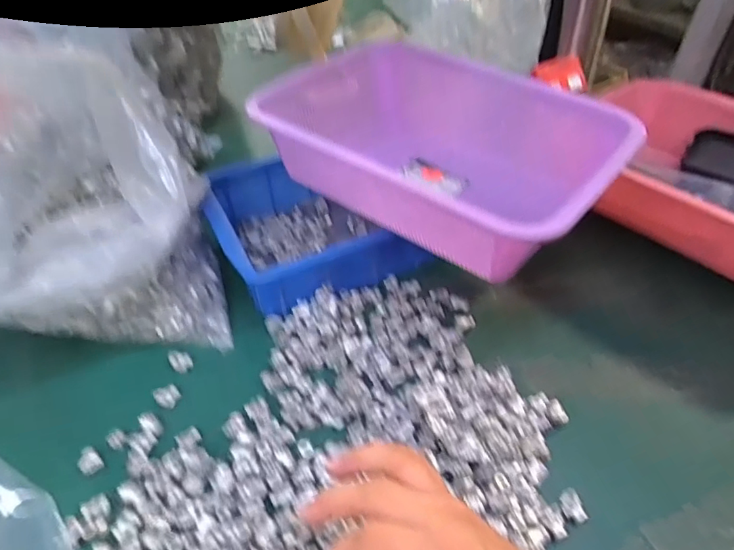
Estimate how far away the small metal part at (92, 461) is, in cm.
37.9
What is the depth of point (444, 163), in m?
0.441
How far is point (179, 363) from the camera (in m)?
0.436
